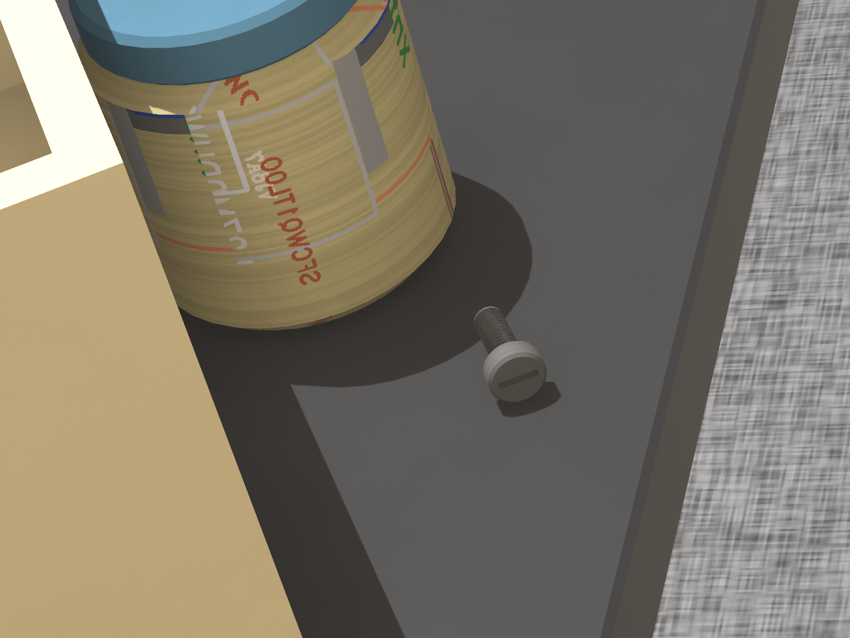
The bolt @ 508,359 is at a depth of 78.4 centimetres.
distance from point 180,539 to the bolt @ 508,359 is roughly 22.9 centimetres
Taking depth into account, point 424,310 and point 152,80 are 9.7 centimetres apart.
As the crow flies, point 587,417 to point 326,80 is 10.6 centimetres.
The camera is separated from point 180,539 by 56.7 centimetres.
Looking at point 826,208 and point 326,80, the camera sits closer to point 326,80.
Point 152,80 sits 79.0 centimetres from the camera.
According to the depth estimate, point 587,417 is 78.3 centimetres from the camera.
